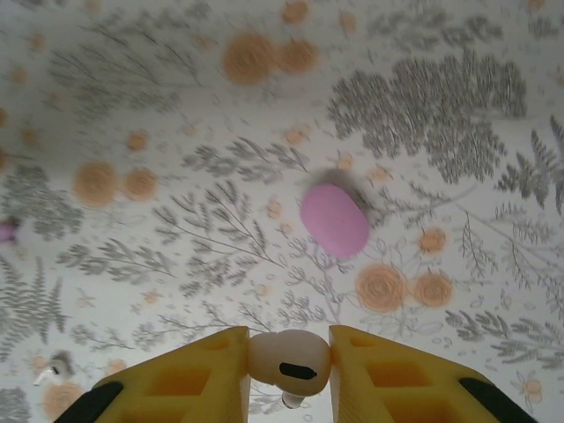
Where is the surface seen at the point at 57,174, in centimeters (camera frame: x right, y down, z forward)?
(-20.4, -3.3, 30.6)

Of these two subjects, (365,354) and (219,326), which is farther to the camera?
(219,326)

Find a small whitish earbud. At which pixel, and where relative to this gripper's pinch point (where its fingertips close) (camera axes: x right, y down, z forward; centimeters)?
(45, 374), offset (-21.3, 11.0, 20.8)

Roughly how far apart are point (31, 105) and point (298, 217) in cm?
26.4

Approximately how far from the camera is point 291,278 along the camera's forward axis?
283 mm

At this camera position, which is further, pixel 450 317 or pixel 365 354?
pixel 450 317

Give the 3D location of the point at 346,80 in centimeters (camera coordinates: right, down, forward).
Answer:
(5.1, -10.8, 28.3)

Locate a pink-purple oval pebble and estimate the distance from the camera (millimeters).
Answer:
(335, 220), 256 millimeters

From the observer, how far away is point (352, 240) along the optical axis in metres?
0.254

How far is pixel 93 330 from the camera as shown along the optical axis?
299mm

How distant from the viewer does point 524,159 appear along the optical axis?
26.7 cm

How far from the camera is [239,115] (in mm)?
291

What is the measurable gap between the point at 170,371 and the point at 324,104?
0.827 ft

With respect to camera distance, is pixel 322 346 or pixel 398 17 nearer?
pixel 322 346

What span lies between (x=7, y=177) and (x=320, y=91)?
29.2 cm

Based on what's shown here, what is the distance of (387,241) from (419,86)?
0.418ft

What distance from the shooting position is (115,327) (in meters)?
0.297

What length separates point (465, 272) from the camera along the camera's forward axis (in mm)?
269

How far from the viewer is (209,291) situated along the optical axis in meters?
0.289
